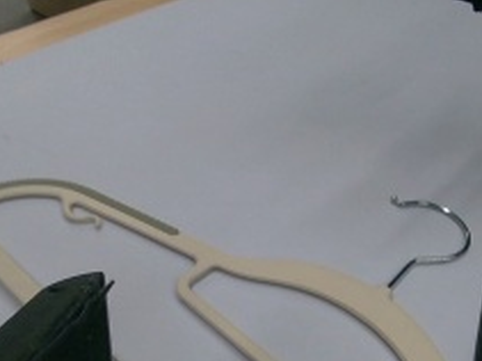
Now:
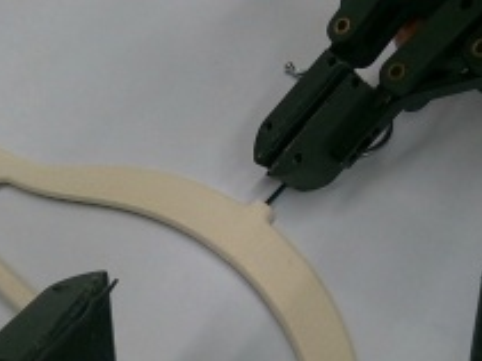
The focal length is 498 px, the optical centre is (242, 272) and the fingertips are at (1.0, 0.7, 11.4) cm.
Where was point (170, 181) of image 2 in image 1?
[322, 270]
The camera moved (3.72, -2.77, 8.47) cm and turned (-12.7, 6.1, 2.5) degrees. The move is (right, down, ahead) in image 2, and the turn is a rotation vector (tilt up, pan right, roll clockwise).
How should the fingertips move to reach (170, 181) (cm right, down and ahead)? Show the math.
Match in image 1: (322, 270)
Lens distortion: small
With the camera's turn undone = (322, 270) rotated by (12.7, -6.1, -2.5) degrees = (267, 156)
Disparity in x = 267 - 170 = 97 px
Pixels from centre = 267 - 242 = 25 px
Depth = (focal length * move right - pixels from centre * move ahead) / disparity = (498 * 3.72 - 25 * 8.47) / 97 = (1852.56 - 211.75) / 97 = 1640.81 / 97 = 16.9 cm
Right of the camera = (x - centre x) * depth / focal length = (170 - 242) * 16.9 / 498 = -2.4 cm
Down from the camera = (y - centre y) * depth / focal length = (181 - 272) * 16.9 / 498 = -3.1 cm
From the fingertips = (right, down, depth) - fingertips = (-2.4, -3.1, 16.9) - (1.0, 0.7, 11.4) = (-3.4, -3.8, 5.5) cm
Between the fingers? no
